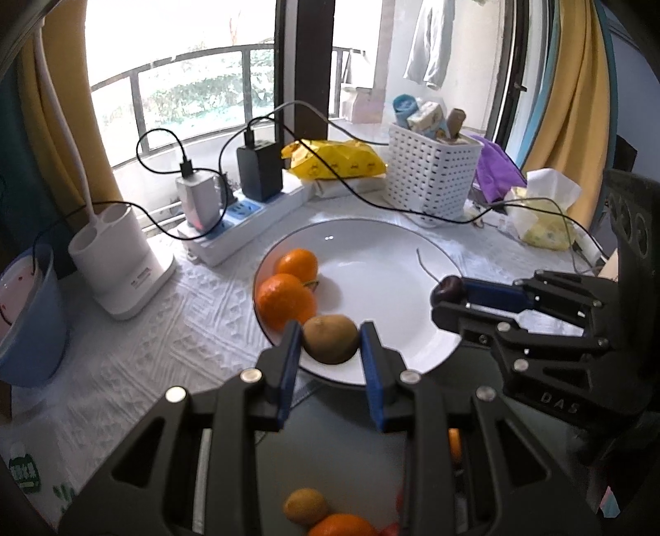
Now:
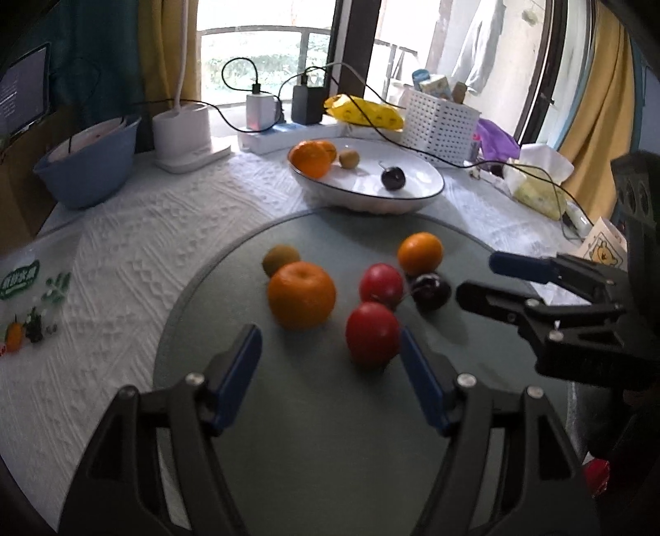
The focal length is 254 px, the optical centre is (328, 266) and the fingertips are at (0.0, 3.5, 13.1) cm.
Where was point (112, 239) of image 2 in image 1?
[90, 447]
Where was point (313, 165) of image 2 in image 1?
[292, 320]
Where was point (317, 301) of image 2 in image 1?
out of view
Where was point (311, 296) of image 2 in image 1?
out of view
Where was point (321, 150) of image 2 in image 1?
[299, 290]
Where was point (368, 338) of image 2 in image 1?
out of view
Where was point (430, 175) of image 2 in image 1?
[441, 263]
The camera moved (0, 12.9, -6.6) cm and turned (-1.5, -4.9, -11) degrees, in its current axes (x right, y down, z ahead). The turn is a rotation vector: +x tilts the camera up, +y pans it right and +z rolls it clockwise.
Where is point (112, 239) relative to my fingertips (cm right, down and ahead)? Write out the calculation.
In image 1: (90, 447)
Lens distortion: too large to triangulate
Depth ≈ 17.3 cm
Right of the camera ≈ -20.4 cm
Down from the camera ≈ -2.6 cm
From the fingertips = (right, down, depth) - fingertips = (-20.4, -2.6, 17.3) - (0.0, 3.5, 13.1) = (-20.4, -6.1, 4.2) cm
If I closed now, would that point be between the fingertips? no
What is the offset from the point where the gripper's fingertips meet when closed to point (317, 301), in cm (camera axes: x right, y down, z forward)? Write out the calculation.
In image 1: out of view, so can't triangulate
Depth ≈ 13.0 cm
Right of the camera = (x - centre x) * depth / focal length = (317 - 328) * 13.0 / 254 = -0.6 cm
Down from the camera = (y - centre y) * depth / focal length = (301 - 266) * 13.0 / 254 = 1.8 cm
From the fingertips = (right, down, depth) - fingertips = (-0.6, 1.8, 13.0) - (0.0, 3.5, 13.1) = (-0.6, -1.7, -0.1) cm
If I closed now, would that point be between the fingertips? maybe
